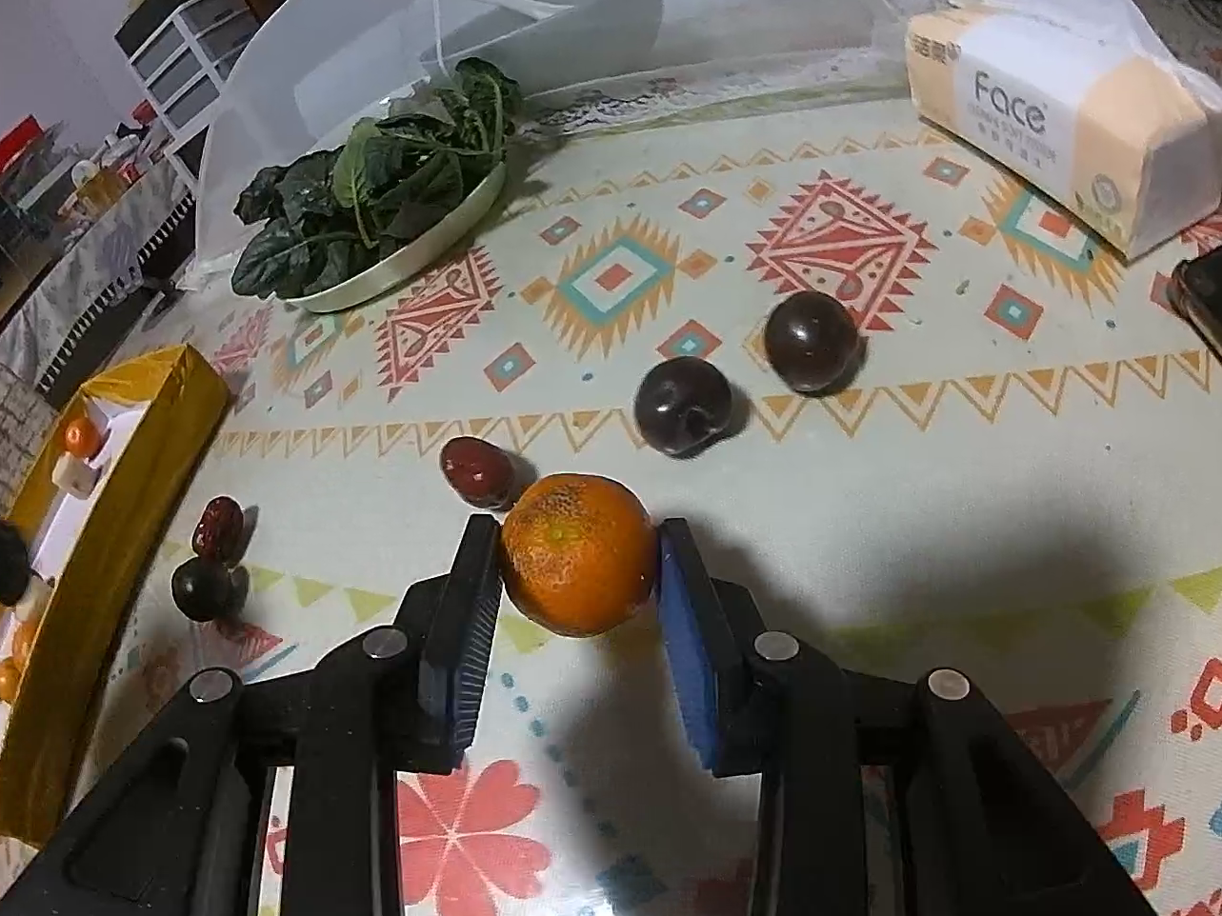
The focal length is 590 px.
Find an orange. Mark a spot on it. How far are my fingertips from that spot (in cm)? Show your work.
Where the fingertips would meet: pixel (576, 543), depth ~ 12.9 cm
Orange: pixel (577, 538), depth ~ 10.6 cm
Ahead = object depth - fingertip depth = 10.6 - 12.9 = -2.3 cm
Right of the fingertips ~ 0.0 cm
Down from the fingertips ~ -0.7 cm
Total distance = sqrt(ahead**2 + right**2 + down**2) = sqrt((-2.3)**2 + 0.0**2 + (-0.7)**2) = 2.4 cm
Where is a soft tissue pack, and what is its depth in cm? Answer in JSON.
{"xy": [1011, 90], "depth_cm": 15.3}
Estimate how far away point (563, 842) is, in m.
0.106
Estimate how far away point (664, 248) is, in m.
0.239
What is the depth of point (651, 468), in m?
0.169
